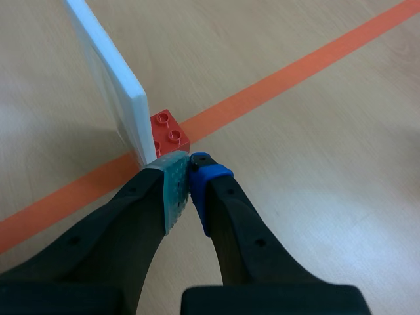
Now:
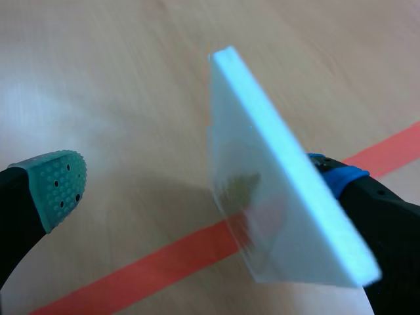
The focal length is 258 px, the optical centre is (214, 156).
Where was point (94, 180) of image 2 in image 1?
[11, 133]
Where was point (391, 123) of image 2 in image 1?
[259, 72]
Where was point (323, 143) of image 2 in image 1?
[208, 89]
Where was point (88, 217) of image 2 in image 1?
[8, 163]
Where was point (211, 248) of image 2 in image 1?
[119, 173]
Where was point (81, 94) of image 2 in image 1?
out of view
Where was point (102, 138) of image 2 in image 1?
[17, 97]
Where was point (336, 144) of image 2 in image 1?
[218, 89]
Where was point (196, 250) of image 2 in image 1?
[106, 176]
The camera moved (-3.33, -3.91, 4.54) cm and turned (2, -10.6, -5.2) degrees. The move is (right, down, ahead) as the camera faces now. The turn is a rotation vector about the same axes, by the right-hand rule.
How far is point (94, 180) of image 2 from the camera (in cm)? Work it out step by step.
In image 1: (11, 133)
Lens distortion: small
With the camera's turn undone = (11, 133) rotated by (-2, 10.6, 5.2) degrees = (82, 130)
Parallax in y = 130 - 180 = -50 px
Pixels from centre = 130 - 156 = -26 px
Depth = (focal length × move down - pixels from centre × move ahead) / parallax = (258 × (-3.91) - (-26) × 4.54) / (-50) = (-1008.78 - (-118.04)) / (-50) = -890.74 / (-50) = 17.8 cm
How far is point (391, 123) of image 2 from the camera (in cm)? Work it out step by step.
In image 1: (259, 72)
Lens distortion: small
With the camera's turn undone = (259, 72) rotated by (-2, 10.6, 5.2) degrees = (317, 84)
Parallax in x = 317 - 391 = -74 px
Pixels from centre = 317 - 214 = 103 px
Depth = (focal length × move right - pixels from centre × move ahead) / parallax = (258 × (-3.33) - 103 × 4.54) / (-74) = (-859.14 - 467.62) / (-74) = -1326.76 / (-74) = 17.9 cm
